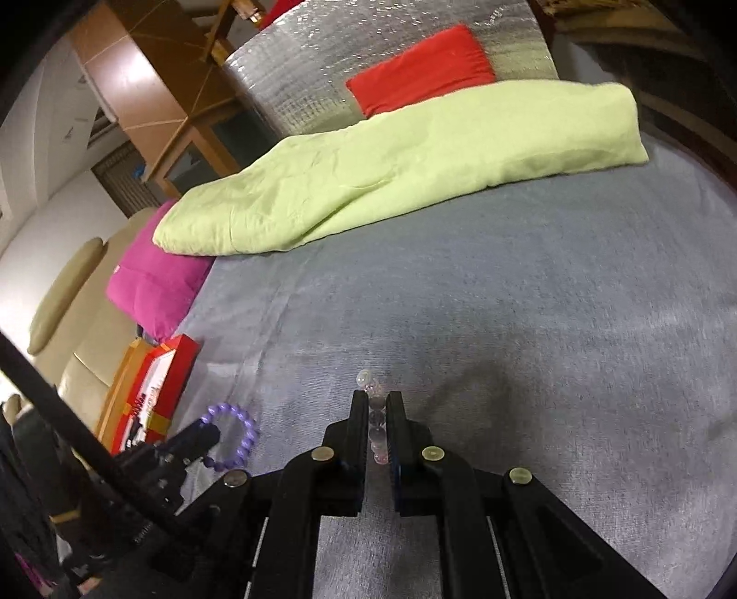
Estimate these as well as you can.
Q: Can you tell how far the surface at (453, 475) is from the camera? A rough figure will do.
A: 7 centimetres
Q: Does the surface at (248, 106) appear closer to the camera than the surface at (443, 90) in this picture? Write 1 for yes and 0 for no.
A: 0
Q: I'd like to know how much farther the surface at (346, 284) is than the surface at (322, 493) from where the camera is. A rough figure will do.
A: 22 centimetres
